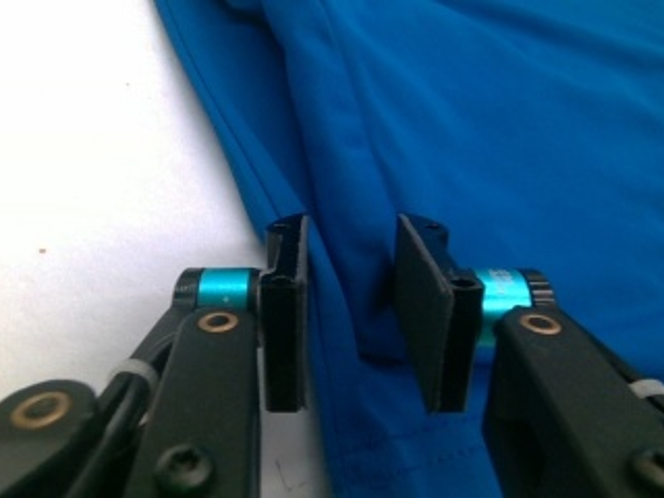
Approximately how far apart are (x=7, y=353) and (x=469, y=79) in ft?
0.520

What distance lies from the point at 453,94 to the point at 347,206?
0.073 meters

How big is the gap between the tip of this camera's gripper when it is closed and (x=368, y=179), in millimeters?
20

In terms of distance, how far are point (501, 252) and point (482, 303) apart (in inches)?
1.93

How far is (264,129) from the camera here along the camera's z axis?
12.0 centimetres

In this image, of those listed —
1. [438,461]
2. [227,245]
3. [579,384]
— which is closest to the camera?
[579,384]

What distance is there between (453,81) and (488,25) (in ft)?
0.147

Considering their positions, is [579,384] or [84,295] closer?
[579,384]

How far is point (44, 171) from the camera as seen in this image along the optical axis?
110mm

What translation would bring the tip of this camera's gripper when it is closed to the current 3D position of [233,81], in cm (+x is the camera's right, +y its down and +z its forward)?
(-3.3, -4.9, 1.4)

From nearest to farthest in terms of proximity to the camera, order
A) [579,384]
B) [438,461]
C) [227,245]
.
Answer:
[579,384] < [438,461] < [227,245]

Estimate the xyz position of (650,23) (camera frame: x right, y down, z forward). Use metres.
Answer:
(0.149, -0.106, 0.216)

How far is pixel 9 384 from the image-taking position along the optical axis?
0.087 m

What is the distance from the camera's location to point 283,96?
128 millimetres

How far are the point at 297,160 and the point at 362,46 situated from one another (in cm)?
5.2

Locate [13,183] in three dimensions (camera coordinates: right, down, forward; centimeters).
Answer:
(-7.8, -1.6, 10.6)

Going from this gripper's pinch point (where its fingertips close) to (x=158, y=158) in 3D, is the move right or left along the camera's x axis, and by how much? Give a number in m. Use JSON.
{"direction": "left", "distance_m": 0.052}

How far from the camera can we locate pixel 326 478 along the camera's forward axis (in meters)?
0.089

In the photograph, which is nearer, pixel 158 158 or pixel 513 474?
pixel 513 474

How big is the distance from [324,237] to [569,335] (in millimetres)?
55

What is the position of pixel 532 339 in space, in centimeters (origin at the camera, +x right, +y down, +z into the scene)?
(3.0, 1.3, 6.8)

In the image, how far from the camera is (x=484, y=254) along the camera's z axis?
0.120 metres

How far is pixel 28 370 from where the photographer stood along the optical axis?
89 mm

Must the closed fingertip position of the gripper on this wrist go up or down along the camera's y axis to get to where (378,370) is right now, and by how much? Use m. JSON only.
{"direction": "down", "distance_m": 0.024}

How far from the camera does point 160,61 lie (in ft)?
0.449

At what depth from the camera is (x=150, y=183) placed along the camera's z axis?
0.382 feet

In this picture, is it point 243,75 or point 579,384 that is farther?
point 243,75
